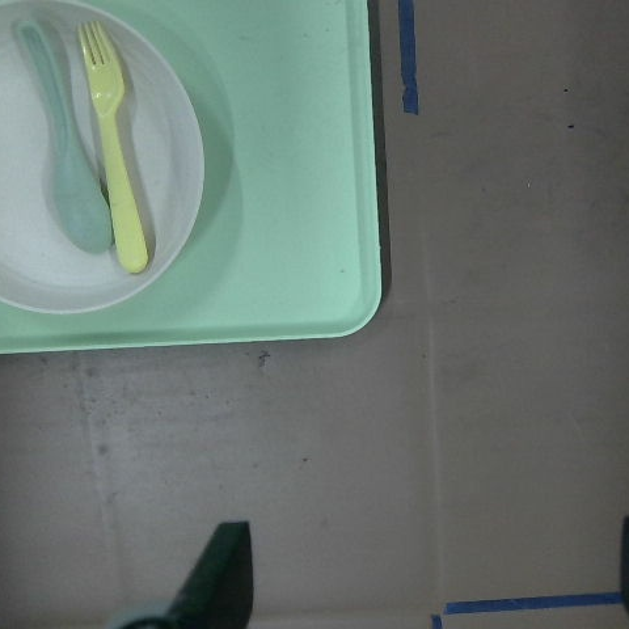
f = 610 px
- remaining end effector advance to the fork at (106, 88)? Roughly is fine.
- 25 cm.
- remaining end effector advance to the plate at (22, 261)? Roughly is fine.
- 27 cm.
- How far across, left or right, is the plate at (22, 261) from the jaws? Roughly is fine.
- Left 27 cm.
- How far should the fingers shift up or down, in the wrist frame, to be in line with the plate at (22, 261)? Roughly is fine.
- Up 7 cm.
- lateral delta fingertips to the fork at (106, 88)
Roughly is fine.
- Left 20 cm.
